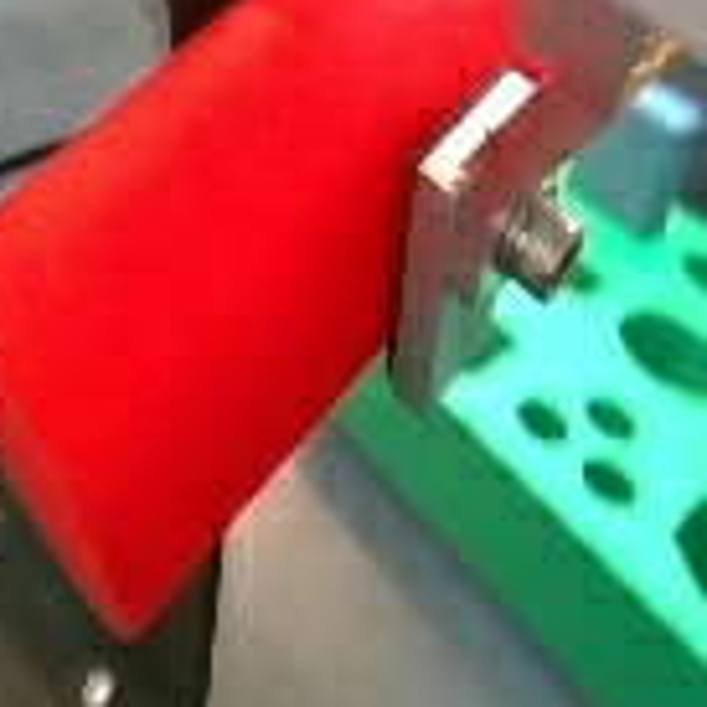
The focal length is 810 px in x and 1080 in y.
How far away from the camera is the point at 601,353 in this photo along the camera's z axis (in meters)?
0.376

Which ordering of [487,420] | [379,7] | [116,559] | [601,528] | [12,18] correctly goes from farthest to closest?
[12,18] > [487,420] > [601,528] > [379,7] > [116,559]

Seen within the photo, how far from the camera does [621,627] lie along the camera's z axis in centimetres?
29.6

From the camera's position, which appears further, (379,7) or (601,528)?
(601,528)

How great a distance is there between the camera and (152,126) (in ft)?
0.393

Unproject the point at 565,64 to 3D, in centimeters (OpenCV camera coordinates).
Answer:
(2.9, -3.0, 11.6)

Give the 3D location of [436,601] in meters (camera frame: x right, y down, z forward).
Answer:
(0.033, 0.076, 0.331)

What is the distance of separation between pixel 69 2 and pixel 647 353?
379mm

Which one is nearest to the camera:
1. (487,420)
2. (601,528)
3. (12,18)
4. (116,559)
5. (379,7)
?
(116,559)

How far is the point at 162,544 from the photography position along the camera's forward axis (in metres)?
0.116

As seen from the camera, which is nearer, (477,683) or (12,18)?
(477,683)

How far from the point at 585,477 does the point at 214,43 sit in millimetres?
244

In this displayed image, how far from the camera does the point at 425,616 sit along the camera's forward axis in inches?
12.84

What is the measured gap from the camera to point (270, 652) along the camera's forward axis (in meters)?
0.299

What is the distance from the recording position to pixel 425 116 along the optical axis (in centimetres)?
13.3

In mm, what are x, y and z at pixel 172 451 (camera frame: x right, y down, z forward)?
(-26, 11, 113)

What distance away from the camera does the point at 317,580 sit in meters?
0.325

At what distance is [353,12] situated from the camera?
13.3 centimetres

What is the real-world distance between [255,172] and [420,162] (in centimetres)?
2.4

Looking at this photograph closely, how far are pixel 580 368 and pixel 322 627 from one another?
0.473 ft

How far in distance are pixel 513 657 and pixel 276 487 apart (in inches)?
4.41

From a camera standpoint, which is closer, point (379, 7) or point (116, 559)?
point (116, 559)
